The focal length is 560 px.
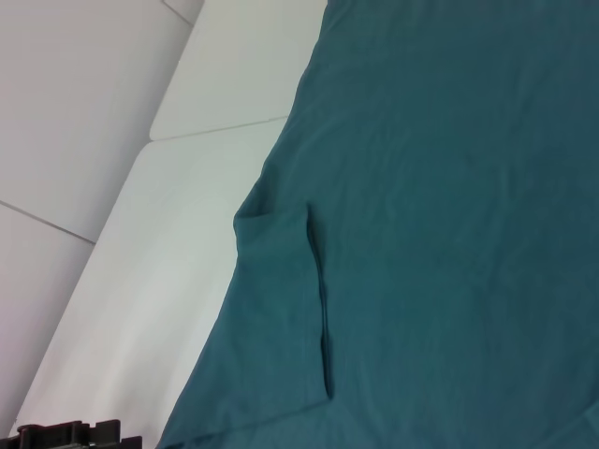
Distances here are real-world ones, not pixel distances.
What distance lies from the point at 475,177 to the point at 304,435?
22.1 cm

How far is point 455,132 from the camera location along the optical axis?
43.3 cm

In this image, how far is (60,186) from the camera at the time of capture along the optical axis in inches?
32.91

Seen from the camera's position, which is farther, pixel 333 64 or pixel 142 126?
pixel 142 126

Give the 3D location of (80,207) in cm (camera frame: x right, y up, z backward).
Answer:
(-33.6, 3.0, -85.8)

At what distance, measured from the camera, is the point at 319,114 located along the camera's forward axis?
56.1 centimetres

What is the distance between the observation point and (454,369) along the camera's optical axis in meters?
0.35

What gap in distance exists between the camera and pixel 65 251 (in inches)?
33.40

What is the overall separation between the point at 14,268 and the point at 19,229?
2.18 inches

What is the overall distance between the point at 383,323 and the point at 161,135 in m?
0.55

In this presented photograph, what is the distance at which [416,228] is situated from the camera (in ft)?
1.37

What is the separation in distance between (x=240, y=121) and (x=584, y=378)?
1.625 feet

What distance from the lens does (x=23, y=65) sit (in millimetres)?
784

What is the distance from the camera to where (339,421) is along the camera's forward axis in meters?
0.40

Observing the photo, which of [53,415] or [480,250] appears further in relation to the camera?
[53,415]

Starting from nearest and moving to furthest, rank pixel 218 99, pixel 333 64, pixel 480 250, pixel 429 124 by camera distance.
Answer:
pixel 480 250 < pixel 429 124 < pixel 333 64 < pixel 218 99

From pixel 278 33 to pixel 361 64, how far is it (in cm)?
20.3

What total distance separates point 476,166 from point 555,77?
7.9 cm

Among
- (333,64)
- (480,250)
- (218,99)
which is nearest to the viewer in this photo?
(480,250)

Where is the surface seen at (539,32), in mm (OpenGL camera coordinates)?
(172, 143, -420)

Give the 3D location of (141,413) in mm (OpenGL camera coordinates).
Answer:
(-161, -185, -565)

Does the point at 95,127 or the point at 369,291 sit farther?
the point at 95,127

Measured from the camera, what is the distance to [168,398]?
1.790ft
